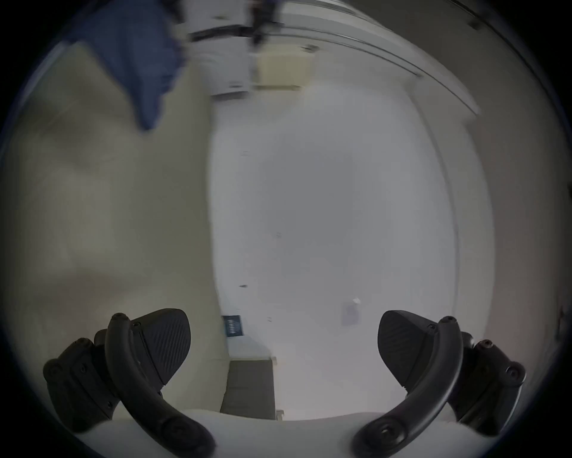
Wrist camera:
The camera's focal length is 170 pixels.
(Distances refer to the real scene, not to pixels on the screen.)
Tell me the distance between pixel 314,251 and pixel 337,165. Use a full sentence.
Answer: Pixel 337,165 lies at a distance from pixel 314,251 of about 28.6 inches.
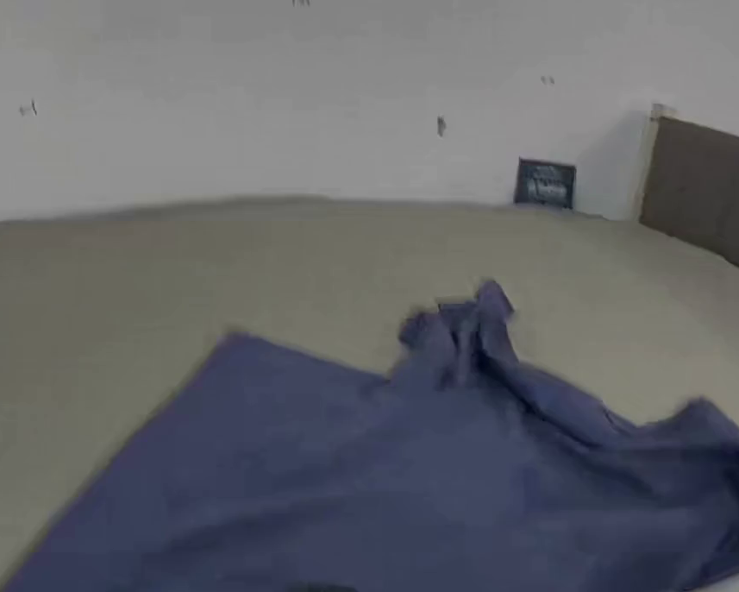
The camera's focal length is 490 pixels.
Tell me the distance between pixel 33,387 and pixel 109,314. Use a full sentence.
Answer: Pixel 109,314 lies at a distance from pixel 33,387 of about 6.1 inches.
